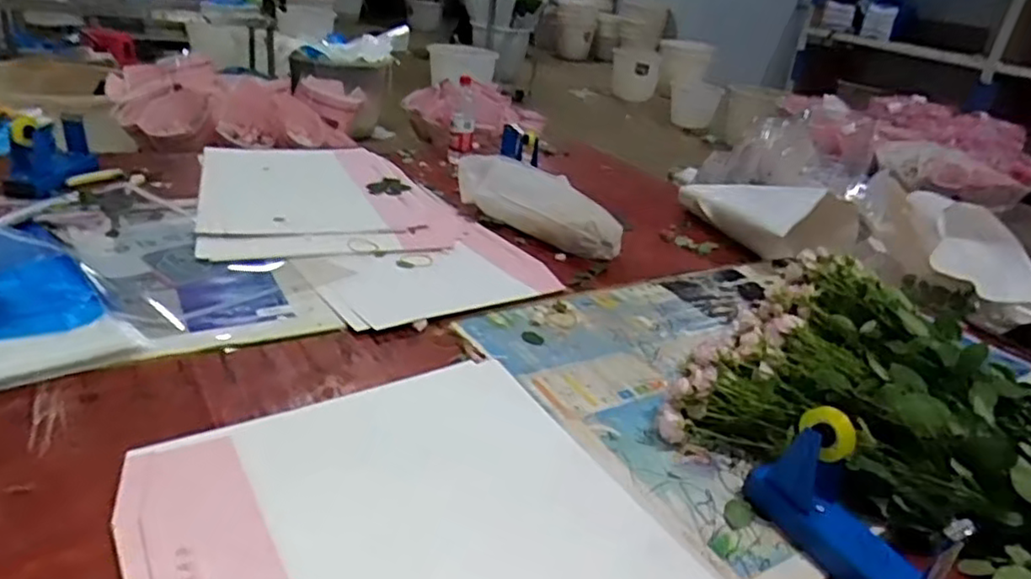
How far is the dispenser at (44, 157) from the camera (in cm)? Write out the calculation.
Opposite edges: (9, 158), (97, 158)
True span ≈ 17.1 cm
Span in pixels = 97 − 9 = 88 px
Focal length ≈ 660 px
Depth = focal length × true span / span in pixels = 660 × 17.1 / 88 = 128.3 cm
